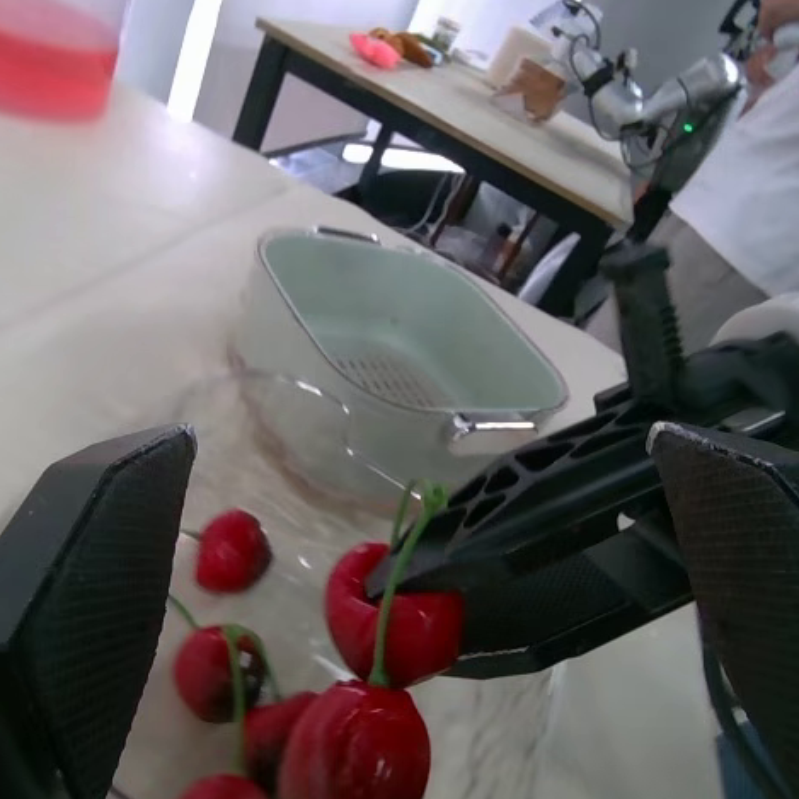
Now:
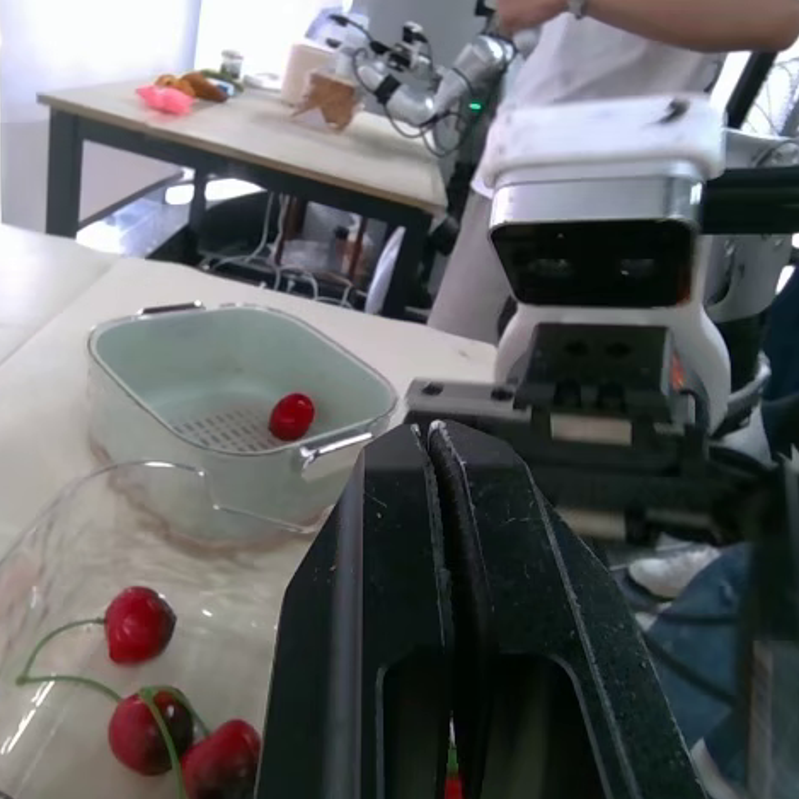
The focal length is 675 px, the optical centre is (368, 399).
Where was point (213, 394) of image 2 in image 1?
[362, 338]
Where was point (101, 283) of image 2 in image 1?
[274, 202]
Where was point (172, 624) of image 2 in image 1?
[267, 563]
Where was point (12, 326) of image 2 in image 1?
[181, 218]
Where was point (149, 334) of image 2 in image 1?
[319, 255]
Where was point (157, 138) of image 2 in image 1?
[357, 86]
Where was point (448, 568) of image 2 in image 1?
on the gripper
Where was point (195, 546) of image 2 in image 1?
[309, 487]
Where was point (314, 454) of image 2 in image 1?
[469, 427]
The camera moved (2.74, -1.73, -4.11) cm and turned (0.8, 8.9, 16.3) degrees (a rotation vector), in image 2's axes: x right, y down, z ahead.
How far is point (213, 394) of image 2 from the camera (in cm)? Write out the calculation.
In image 1: (362, 338)
Lens distortion: small
With the camera's turn undone = (362, 338) rotated by (-0.8, -8.9, -16.3) degrees = (242, 366)
Shift in x = 242 - 213 = 29 px
Pixels from centre = 242 - 368 = -126 px
Depth = (focal length * move right - pixels from centre * move ahead) / shift = (675 * 2.74 - (-126) * (-4.11)) / 29 = (1849.5 - 517.86) / 29 = 1331.64 / 29 = 45.9 cm
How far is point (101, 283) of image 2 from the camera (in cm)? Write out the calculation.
In image 1: (274, 202)
Lens distortion: small
With the camera's turn undone = (274, 202) rotated by (-0.8, -8.9, -16.3) degrees = (113, 255)
Shift in y = 255 - 283 = -28 px
Pixels from centre = 255 - 399 = -144 px
Depth = (focal length * move down - pixels from centre * move ahead) / shift = (675 * (-1.73) - (-144) * (-4.11)) / (-28) = (-1167.75 - 591.84) / (-28) = -1759.59 / (-28) = 62.8 cm
